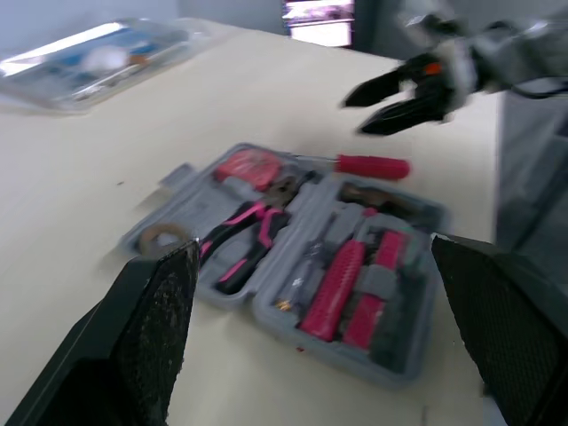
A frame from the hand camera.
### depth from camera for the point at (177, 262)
0.083 m

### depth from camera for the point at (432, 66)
0.328 m

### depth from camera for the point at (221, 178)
0.366 m

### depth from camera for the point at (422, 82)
0.337 m

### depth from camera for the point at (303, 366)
0.233 m

